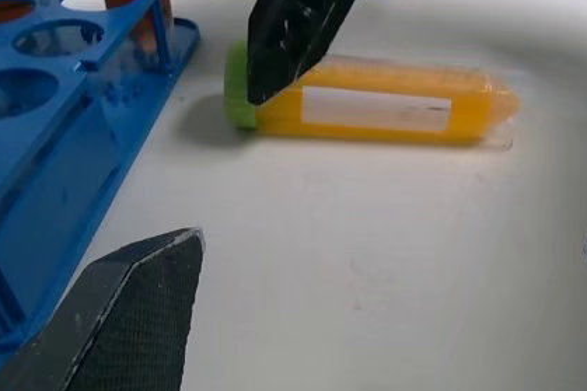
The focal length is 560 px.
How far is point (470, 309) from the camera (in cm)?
16.3
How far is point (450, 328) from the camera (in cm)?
15.7
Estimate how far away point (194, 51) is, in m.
0.27
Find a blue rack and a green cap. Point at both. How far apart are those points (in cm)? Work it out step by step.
Blue rack: at (18, 142), depth: about 14.0 cm
Green cap: at (240, 110), depth: about 21.4 cm
Gap in the image plane: about 4.7 cm
Depth gap = 21.4 - 14.0 = 7.4 cm
Straight-line distance = sqrt(gap in the image plane^2 + depth gap^2) = sqrt(4.7^2 + 7.4^2) = 8.8 cm
